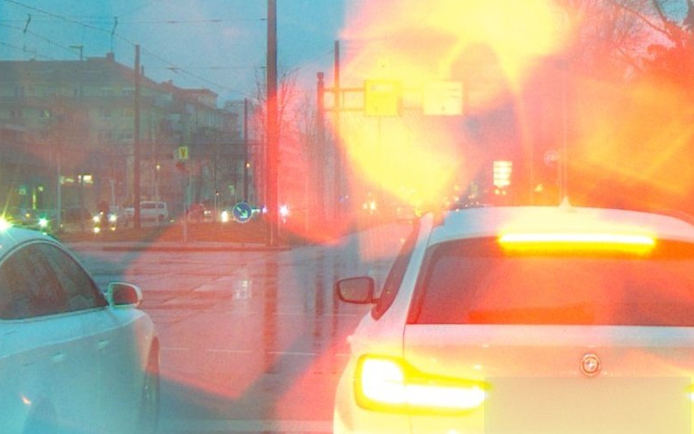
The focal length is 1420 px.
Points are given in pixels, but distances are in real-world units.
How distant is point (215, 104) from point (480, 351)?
4493 centimetres

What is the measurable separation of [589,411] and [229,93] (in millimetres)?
40628

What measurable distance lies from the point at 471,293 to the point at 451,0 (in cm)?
6466

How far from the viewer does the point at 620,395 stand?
4.80m

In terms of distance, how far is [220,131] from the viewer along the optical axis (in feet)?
148

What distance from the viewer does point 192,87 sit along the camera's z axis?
147 ft

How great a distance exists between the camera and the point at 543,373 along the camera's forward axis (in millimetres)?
4834

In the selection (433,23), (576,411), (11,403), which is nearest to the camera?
(576,411)

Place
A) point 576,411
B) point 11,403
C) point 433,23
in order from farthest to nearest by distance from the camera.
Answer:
point 433,23
point 11,403
point 576,411

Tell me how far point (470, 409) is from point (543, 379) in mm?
272

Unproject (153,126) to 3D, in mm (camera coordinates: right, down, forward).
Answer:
(-6539, -2951, 49178)

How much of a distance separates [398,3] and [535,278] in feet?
212

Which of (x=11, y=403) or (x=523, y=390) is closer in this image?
(x=523, y=390)

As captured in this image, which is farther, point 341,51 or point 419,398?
point 341,51

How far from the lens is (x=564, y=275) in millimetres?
4870

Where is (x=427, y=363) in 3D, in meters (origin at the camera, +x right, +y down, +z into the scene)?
(0.28, 0.48, 4.86)

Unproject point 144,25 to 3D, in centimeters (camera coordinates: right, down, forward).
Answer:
(-680, -618, 4871)

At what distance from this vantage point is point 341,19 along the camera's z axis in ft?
226

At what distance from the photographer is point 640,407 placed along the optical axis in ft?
15.7

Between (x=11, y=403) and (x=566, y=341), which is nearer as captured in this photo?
(x=566, y=341)

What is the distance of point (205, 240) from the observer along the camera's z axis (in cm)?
5286

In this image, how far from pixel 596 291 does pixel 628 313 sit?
131mm

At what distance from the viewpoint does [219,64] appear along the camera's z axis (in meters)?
44.8
